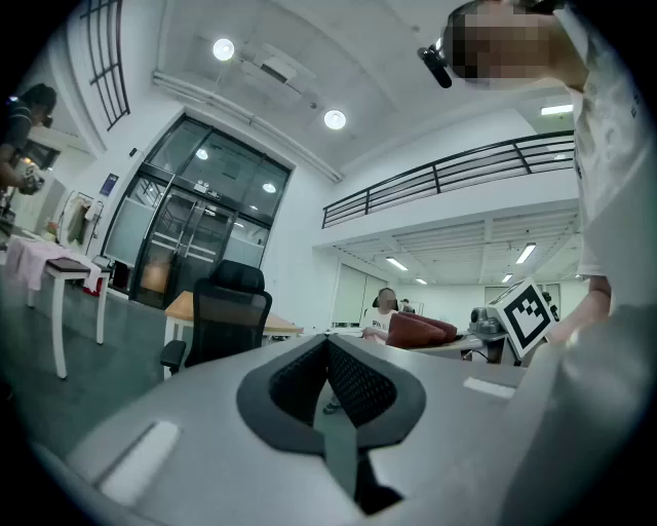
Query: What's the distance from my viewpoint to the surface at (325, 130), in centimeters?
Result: 334.3
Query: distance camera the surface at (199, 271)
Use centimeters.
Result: 255.4
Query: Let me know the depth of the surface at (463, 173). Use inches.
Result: 73.0
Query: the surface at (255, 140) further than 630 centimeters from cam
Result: no
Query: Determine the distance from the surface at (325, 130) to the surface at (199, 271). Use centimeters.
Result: 442.7
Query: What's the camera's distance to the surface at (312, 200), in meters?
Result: 4.168
